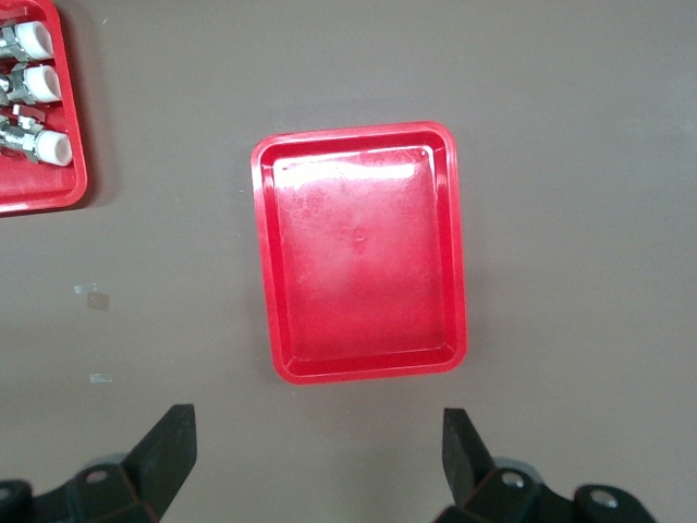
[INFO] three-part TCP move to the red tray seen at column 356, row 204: 2.2 cm to the right, 9.1 cm up, 42.1 cm forward.
